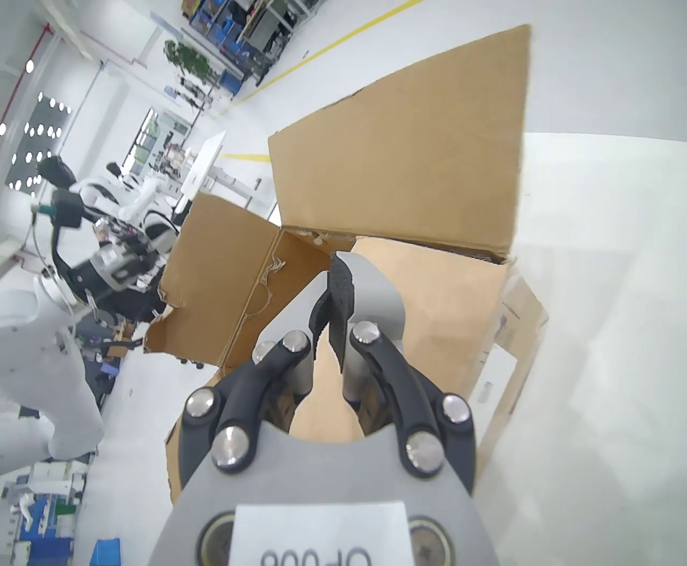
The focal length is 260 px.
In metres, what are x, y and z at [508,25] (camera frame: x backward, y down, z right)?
(-1.126, -1.214, 0.844)

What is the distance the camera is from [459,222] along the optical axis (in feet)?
0.504

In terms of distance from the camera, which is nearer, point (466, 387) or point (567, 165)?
point (466, 387)

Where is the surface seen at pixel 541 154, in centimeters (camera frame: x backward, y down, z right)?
(-29.5, -14.6, 25.1)

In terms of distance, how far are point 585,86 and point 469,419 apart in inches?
53.30

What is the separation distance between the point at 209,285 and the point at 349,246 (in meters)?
0.209

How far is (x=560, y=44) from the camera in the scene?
928mm

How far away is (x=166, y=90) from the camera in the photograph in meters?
5.315

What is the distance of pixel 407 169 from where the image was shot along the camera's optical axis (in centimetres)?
17.3

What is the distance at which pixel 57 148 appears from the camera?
4.636 meters

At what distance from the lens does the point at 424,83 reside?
150 millimetres

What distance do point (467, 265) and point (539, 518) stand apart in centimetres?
24.3

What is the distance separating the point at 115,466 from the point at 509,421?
473.6cm

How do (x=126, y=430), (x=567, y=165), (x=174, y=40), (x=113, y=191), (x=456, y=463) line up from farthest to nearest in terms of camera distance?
(x=174, y=40) → (x=126, y=430) → (x=113, y=191) → (x=567, y=165) → (x=456, y=463)

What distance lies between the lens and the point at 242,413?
0.062m

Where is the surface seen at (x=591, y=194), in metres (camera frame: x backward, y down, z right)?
(-0.246, -0.083, 0.266)

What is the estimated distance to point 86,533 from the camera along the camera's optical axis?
2900 millimetres

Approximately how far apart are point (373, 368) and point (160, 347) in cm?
36.0

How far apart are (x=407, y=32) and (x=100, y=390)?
6469 millimetres

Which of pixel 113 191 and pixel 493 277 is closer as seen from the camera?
pixel 493 277

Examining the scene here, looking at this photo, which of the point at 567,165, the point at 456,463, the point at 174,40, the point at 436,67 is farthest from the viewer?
the point at 174,40

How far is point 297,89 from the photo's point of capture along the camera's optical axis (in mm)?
2980

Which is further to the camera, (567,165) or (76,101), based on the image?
(76,101)
